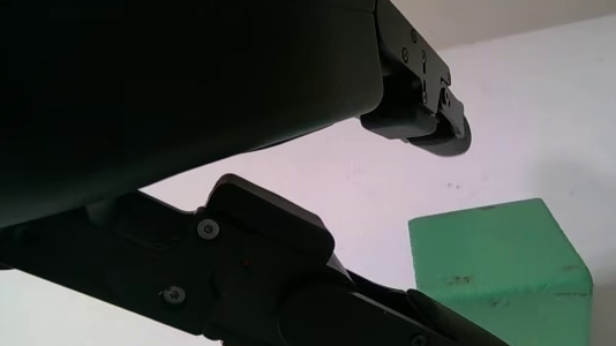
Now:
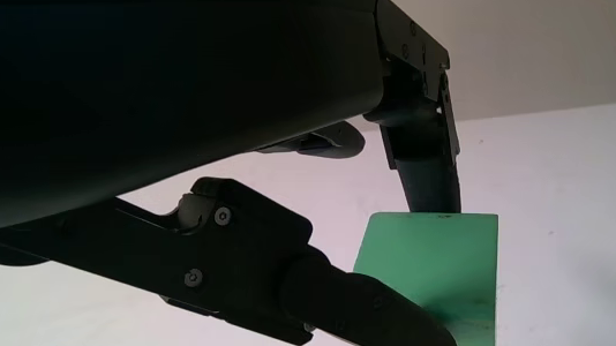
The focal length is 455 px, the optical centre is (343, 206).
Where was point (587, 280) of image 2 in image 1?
out of view
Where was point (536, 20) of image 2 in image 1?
out of view
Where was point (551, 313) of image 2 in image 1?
out of view
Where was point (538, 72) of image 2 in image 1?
out of view
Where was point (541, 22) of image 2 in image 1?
out of view
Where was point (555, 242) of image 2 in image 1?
out of view
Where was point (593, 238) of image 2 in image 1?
out of view
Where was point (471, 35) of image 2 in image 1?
out of view
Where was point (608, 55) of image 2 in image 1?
out of view
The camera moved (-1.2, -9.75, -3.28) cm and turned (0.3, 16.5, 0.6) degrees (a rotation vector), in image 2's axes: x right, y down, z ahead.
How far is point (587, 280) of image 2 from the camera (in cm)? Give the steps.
In image 1: out of view, so can't triangulate
Depth by eye ≈ 37.9 cm
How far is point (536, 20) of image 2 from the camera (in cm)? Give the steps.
In image 1: out of view, so can't triangulate
Depth by eye ≈ 55.0 cm
